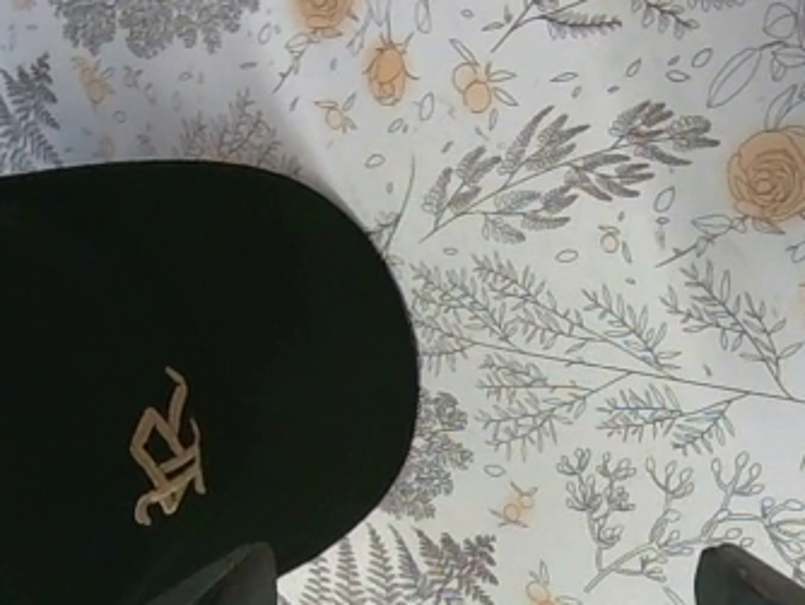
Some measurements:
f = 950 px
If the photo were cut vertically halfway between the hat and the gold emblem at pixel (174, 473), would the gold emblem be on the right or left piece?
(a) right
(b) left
a
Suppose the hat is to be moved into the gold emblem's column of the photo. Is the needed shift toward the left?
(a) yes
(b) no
b
